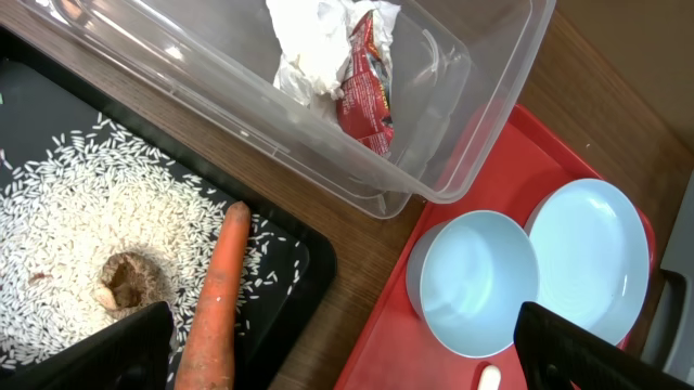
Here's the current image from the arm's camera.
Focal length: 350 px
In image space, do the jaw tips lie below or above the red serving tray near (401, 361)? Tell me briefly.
The jaw tips appear above the red serving tray near (401, 361) in the image.
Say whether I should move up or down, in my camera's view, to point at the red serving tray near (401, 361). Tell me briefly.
Should be down.
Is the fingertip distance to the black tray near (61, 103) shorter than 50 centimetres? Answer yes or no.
yes
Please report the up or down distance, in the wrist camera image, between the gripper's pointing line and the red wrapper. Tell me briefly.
Go 1.0 centimetres up.
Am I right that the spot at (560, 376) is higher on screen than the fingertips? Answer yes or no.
No.
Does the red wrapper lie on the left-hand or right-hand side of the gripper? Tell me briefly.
Looks like right.
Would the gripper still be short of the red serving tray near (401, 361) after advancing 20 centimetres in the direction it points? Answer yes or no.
no
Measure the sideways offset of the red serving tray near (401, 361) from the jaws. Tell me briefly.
4.9 centimetres to the right, roughly.
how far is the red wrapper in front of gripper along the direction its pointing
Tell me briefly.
Something like 18.0 centimetres.
